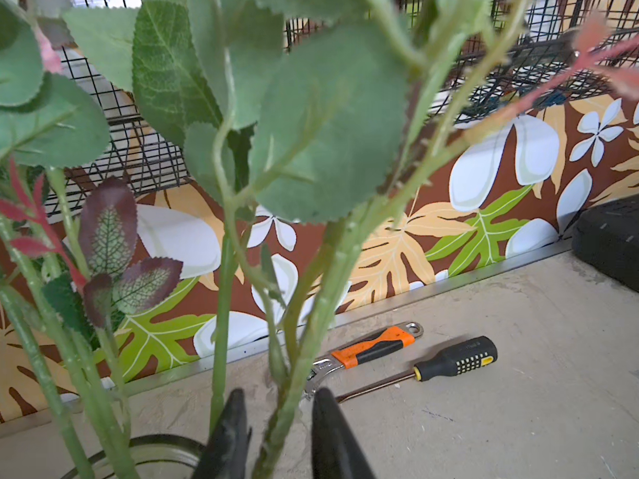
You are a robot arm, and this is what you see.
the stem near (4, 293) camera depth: 5.1 in
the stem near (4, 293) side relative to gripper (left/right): left
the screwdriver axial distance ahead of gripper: 8.4 in
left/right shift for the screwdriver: right: 8.0 in
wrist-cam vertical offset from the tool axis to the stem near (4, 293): up: 0.2 in
